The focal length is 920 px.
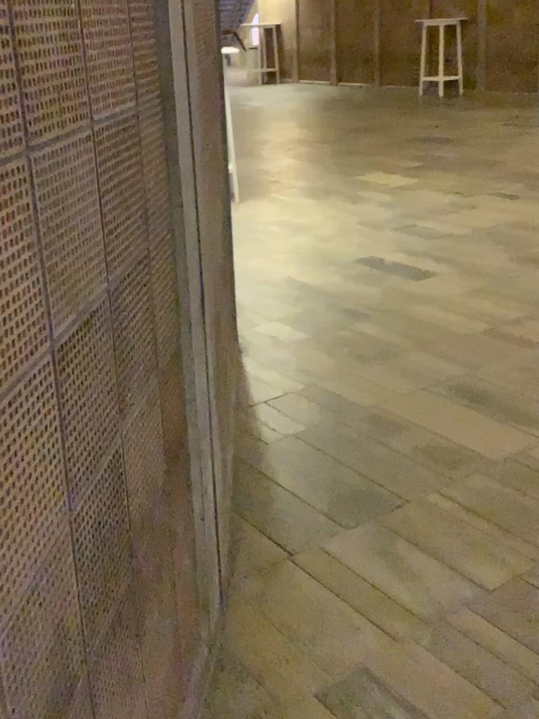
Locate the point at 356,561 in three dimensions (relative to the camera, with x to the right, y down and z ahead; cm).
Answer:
(24, 56, 259)

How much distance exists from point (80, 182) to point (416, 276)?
382cm

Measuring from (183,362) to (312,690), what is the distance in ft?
2.65

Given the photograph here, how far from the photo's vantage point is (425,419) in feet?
11.2

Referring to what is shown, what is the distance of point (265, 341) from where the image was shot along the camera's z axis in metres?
4.14

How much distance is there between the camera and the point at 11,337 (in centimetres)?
107

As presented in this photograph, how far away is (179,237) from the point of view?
186 centimetres

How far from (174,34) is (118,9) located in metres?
0.30

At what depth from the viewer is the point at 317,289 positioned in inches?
189

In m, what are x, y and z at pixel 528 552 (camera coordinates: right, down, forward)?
(0.72, 0.53, 2.58)

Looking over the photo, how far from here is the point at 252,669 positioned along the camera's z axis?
2200mm

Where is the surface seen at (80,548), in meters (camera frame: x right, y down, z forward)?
(-0.27, 0.27, 1.32)

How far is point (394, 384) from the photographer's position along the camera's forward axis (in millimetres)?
3698

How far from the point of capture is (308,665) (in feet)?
7.24

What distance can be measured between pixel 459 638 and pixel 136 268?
1.28m

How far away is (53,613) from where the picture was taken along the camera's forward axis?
122 cm

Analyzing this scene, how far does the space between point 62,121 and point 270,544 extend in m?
1.71
